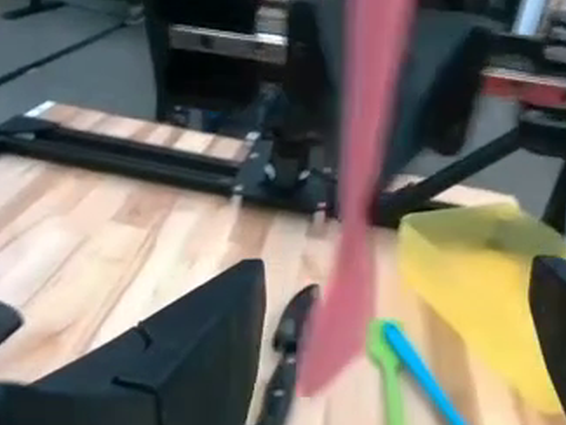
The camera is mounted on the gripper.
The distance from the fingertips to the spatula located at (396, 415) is 0.39 meters.
